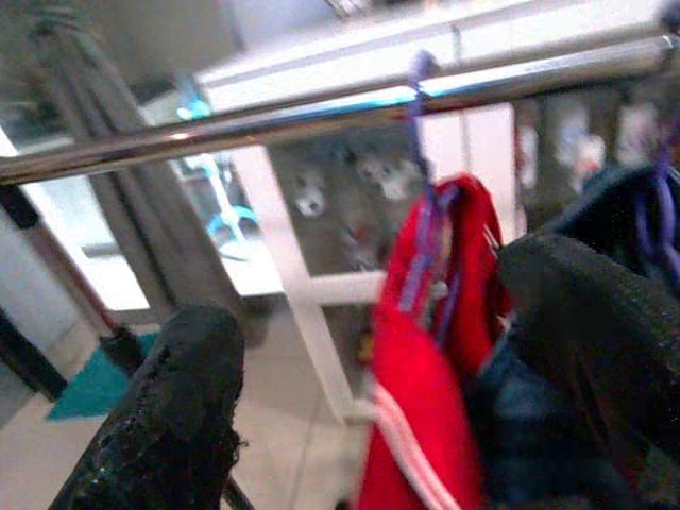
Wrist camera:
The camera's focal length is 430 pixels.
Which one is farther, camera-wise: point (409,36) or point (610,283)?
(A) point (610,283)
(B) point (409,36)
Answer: B
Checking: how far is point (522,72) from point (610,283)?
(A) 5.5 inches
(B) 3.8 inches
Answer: A
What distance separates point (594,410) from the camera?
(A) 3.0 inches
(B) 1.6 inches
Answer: A
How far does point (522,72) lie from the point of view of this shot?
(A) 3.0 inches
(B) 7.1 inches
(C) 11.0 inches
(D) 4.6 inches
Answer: B
